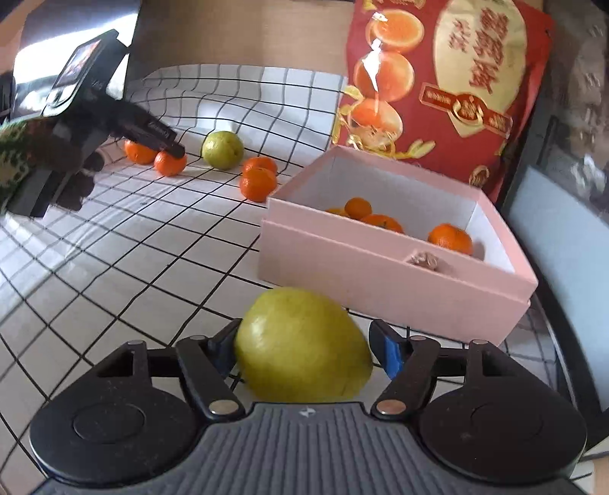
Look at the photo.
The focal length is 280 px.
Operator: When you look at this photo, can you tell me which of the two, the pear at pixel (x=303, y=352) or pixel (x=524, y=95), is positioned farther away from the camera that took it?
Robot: That would be pixel (x=524, y=95).
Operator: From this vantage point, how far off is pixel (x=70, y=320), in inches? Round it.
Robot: 6 inches from the camera.
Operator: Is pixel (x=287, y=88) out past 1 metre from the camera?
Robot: Nope
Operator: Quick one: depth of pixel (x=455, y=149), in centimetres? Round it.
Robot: 29 centimetres, roughly.
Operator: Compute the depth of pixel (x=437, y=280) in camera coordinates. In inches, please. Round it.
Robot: Looks like 7 inches.
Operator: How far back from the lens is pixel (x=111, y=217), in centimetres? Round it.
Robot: Close to 26 centimetres.
